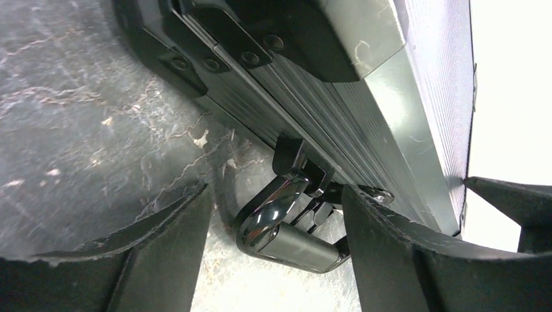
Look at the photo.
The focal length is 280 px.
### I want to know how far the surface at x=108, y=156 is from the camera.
11.5 centimetres

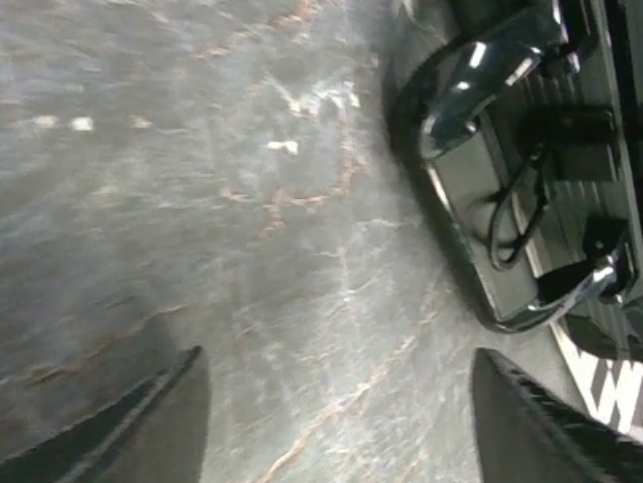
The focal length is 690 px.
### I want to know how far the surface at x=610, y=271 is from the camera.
27.6 centimetres

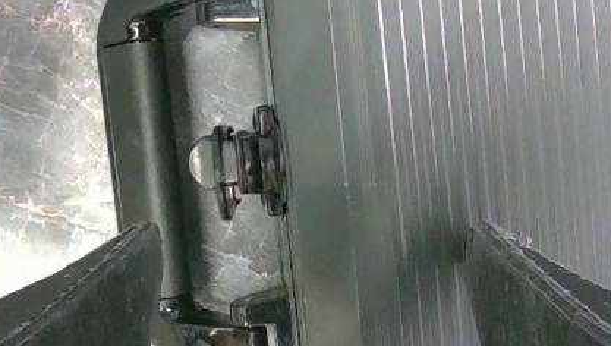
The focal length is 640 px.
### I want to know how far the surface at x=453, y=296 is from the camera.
15.3 centimetres

